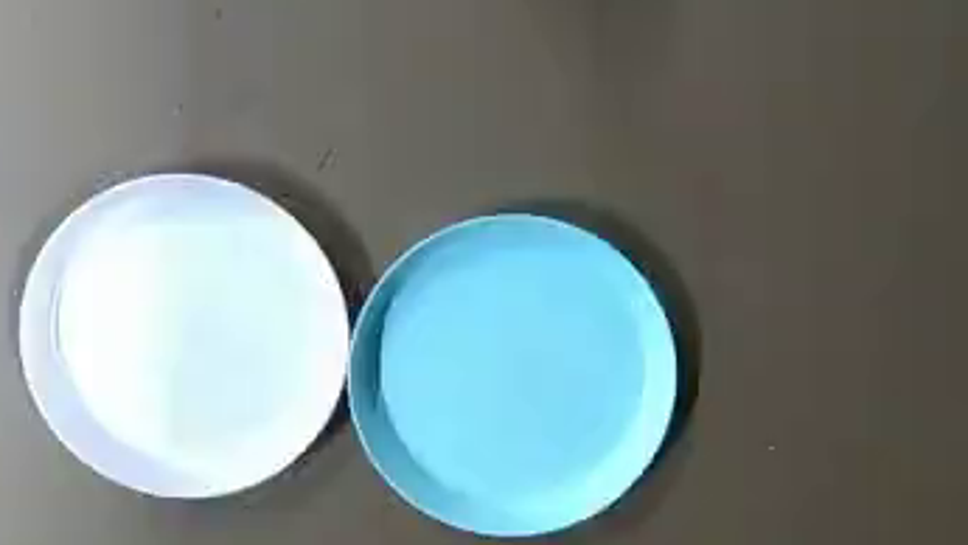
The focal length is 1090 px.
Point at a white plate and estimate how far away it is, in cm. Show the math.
Location: (186, 330)
Endpoints: (21, 335), (346, 335)
Apparent size = 346 − 21 = 325 px
Actual size ≈ 18.3 cm
Depth = focal length × actual size / apparent size = 1090 × 18.3 / 325 = 61.4 cm
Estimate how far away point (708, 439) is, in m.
0.628
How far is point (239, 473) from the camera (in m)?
0.620
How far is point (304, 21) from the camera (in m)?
0.602
